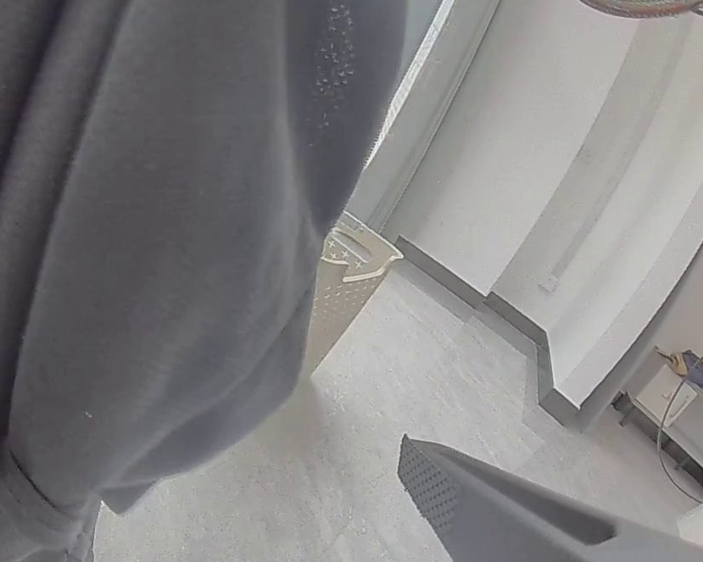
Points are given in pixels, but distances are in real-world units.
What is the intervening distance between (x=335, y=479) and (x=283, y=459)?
0.372 ft

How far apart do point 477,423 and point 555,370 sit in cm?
76.0

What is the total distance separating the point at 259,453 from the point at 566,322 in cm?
197.6

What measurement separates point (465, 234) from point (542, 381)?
0.77m

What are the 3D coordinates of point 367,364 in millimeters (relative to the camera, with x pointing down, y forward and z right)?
(239, 1324, 51)

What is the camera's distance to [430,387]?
4.627ft

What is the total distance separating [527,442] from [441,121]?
1.44 metres

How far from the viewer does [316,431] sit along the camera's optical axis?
37.21 inches

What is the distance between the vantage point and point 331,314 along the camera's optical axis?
82.3cm

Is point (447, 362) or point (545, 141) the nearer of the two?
point (447, 362)

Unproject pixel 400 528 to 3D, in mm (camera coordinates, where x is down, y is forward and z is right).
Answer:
(468, 834, 118)

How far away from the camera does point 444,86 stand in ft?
6.54

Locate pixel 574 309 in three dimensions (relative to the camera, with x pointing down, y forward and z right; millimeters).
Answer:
(163, 2348, 1162)

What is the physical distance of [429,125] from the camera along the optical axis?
2.06 m

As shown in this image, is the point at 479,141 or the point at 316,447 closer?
the point at 316,447

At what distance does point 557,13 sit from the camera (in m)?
1.90

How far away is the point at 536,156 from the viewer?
6.949 feet

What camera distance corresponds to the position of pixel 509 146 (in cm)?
212.1

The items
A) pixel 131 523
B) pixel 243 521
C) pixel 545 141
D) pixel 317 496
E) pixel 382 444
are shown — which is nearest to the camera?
pixel 131 523

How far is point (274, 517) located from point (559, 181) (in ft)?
6.60

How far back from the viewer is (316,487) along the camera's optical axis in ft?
2.62

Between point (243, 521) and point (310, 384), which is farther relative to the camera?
point (310, 384)

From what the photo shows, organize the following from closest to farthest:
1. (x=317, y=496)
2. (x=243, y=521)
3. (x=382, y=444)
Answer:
1. (x=243, y=521)
2. (x=317, y=496)
3. (x=382, y=444)
